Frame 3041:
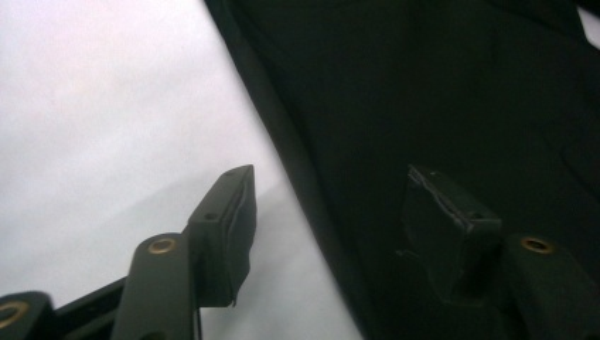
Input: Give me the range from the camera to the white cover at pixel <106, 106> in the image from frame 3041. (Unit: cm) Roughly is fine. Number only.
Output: 13
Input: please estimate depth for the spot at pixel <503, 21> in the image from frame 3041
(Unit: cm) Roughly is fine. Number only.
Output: 19
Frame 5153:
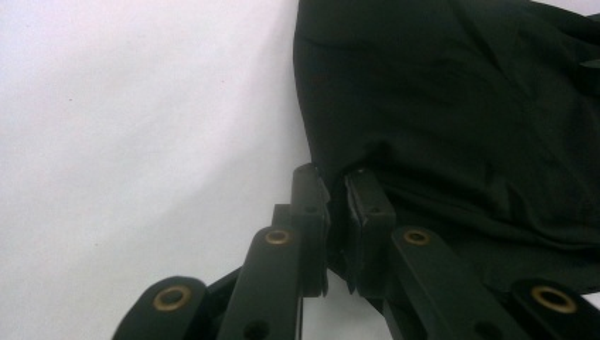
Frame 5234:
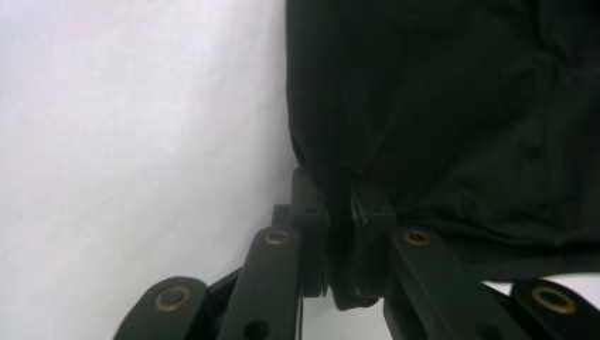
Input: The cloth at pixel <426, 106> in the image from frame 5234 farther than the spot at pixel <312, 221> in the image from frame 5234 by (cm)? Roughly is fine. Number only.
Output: 6
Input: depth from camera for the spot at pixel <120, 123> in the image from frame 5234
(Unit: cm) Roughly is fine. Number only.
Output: 11
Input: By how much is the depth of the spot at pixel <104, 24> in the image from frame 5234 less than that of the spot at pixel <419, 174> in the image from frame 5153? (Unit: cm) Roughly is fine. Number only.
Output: 6
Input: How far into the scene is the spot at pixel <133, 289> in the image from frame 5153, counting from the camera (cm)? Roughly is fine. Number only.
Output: 10
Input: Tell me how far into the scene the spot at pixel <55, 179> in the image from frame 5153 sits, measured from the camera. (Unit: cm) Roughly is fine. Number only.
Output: 11
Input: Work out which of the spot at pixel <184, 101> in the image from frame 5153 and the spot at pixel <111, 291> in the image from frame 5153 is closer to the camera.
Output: spot at pixel <111, 291> in the image from frame 5153
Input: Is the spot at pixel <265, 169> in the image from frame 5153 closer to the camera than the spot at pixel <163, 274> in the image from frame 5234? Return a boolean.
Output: False
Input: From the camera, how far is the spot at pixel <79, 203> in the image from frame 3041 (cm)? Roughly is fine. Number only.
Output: 11
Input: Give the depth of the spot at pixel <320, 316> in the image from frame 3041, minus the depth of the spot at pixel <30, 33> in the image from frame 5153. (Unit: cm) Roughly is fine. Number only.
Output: -2
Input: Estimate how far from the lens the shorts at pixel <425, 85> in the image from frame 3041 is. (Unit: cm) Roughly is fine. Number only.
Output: 16
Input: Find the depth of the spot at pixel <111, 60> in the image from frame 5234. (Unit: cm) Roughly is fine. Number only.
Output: 11
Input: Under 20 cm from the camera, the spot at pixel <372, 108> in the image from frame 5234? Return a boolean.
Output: True
